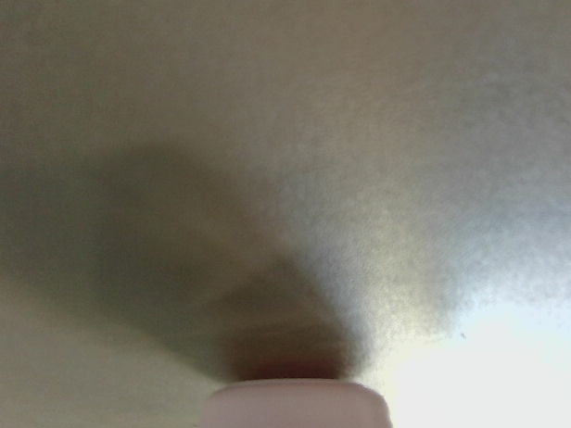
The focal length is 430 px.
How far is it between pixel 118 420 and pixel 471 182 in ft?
0.604

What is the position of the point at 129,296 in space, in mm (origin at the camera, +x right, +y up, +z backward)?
(-37, -20, -101)

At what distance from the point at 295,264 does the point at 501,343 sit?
0.227ft

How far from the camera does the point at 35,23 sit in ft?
0.166

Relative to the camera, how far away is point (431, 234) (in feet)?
0.266

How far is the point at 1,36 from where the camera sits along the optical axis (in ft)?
0.170

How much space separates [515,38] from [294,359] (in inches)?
4.14

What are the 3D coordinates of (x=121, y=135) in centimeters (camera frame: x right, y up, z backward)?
(-2.4, 1.2, -6.4)

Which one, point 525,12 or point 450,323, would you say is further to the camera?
point 450,323

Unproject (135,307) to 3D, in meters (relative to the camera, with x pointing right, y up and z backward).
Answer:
(-0.037, -0.023, -0.105)

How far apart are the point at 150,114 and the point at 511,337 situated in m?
0.108

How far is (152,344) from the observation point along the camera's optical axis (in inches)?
4.82

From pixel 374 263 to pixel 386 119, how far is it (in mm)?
37

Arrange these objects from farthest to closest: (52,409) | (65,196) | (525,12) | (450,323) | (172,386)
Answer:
(52,409)
(172,386)
(450,323)
(65,196)
(525,12)

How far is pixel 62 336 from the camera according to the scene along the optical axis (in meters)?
0.119

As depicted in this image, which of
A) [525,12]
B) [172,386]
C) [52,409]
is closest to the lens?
[525,12]

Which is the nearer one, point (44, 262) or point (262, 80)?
point (262, 80)

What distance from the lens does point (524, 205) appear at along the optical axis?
7.4 centimetres

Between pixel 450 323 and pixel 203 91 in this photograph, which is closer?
pixel 203 91

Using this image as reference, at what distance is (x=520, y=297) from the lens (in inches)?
3.89

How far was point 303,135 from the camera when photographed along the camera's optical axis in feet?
0.207

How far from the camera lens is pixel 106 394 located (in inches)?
6.24

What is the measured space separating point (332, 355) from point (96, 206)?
3.22 inches
